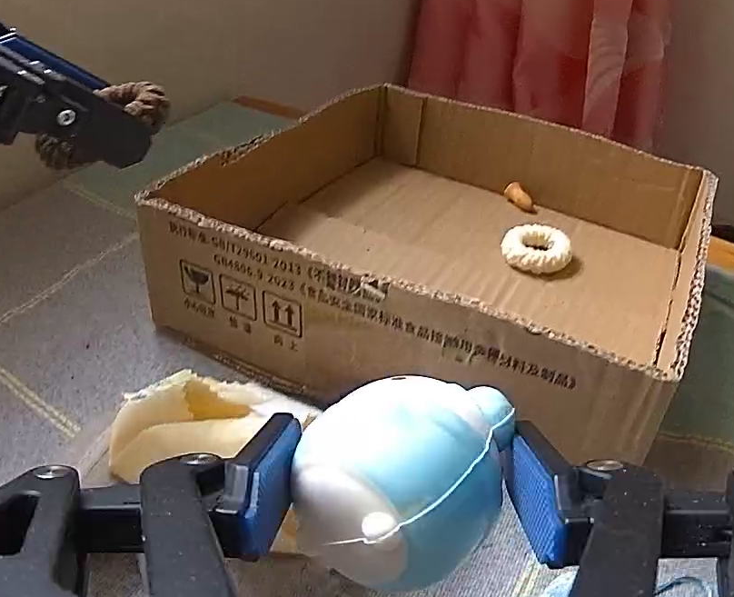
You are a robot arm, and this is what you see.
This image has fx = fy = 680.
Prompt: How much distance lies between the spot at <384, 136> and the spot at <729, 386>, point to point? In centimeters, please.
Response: Just about 30.5 cm.

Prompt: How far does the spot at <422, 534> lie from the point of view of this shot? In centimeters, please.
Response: It's about 11.1 cm away.

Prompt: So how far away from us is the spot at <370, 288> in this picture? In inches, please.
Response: It's 10.4 in away.

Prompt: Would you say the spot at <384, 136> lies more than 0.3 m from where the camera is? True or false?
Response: true

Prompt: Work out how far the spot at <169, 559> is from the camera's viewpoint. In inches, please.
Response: The depth is 2.8 in.

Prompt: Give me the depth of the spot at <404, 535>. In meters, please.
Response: Roughly 0.110 m from the viewpoint.

